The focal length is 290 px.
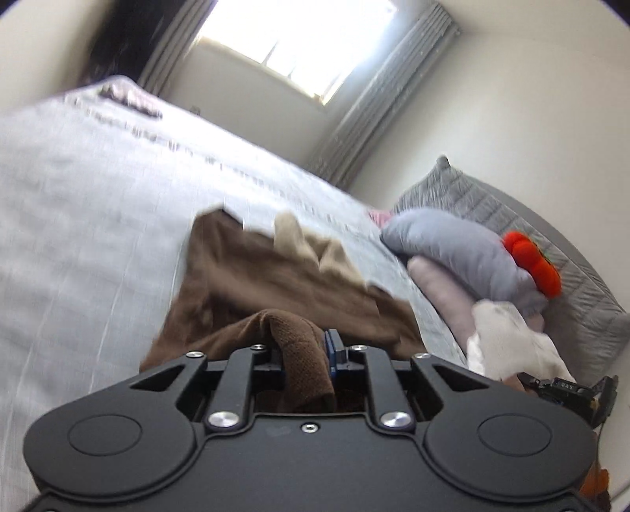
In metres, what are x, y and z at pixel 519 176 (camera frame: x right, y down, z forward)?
(1.294, -0.561, 1.418)

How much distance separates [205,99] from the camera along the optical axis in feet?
6.724

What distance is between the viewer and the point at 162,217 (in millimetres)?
489

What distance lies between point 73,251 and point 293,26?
2.677 metres

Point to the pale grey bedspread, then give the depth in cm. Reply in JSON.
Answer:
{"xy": [79, 204], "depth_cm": 36.2}

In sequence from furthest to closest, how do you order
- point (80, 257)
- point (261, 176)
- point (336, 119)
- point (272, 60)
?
point (336, 119)
point (272, 60)
point (261, 176)
point (80, 257)

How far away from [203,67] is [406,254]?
2135mm

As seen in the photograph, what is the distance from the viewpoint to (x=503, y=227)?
138.3 centimetres

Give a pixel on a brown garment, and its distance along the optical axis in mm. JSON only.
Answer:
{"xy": [275, 288], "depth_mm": 495}

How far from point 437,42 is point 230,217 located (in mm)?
3030

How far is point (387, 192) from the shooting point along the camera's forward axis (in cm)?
238.9

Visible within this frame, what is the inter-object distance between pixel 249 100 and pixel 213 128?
111.4cm

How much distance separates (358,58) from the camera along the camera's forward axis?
218.4 centimetres

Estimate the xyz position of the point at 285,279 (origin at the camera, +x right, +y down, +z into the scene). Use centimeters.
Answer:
(-4.5, 2.3, 52.3)

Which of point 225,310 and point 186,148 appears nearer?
point 225,310

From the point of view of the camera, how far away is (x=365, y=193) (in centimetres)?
262.0

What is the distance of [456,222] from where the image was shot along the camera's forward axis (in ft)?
3.910

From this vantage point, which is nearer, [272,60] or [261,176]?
[261,176]

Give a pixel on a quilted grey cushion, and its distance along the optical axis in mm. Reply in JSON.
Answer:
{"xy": [491, 204], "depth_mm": 1493}

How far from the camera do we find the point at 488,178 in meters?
1.605
